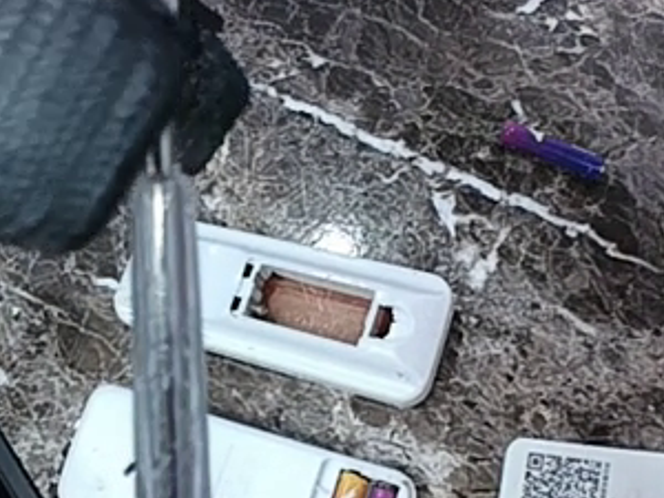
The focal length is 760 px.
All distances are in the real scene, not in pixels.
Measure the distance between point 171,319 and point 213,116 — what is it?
0.081 ft

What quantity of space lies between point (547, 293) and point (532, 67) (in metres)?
0.101

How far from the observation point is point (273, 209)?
0.319 metres

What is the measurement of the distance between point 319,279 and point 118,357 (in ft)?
0.309

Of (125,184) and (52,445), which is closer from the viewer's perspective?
(125,184)

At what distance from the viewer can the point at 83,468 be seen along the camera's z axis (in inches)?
10.67

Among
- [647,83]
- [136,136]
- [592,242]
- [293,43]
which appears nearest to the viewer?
[136,136]

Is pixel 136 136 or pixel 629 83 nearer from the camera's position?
pixel 136 136

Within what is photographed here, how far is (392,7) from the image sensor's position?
0.346 meters

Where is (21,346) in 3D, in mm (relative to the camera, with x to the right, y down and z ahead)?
(-139, 43, 319)

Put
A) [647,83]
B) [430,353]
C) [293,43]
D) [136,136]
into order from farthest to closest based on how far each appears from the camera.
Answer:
[293,43] → [647,83] → [430,353] → [136,136]

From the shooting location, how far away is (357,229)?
12.11 inches

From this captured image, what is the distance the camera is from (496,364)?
27.5 cm

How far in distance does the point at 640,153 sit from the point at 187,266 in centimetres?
26.6

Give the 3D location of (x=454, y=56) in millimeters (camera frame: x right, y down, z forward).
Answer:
(56, -85, 329)

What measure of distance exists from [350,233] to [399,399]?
75 millimetres

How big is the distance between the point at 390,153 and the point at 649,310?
12.3 cm

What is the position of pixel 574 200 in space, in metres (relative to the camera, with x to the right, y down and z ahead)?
(0.097, -0.020, 0.293)

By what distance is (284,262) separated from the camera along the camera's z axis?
0.287 metres

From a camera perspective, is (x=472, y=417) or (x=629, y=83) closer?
(x=472, y=417)

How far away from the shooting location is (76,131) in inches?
1.85

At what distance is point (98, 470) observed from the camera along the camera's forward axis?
0.884ft

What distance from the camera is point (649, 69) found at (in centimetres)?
30.8
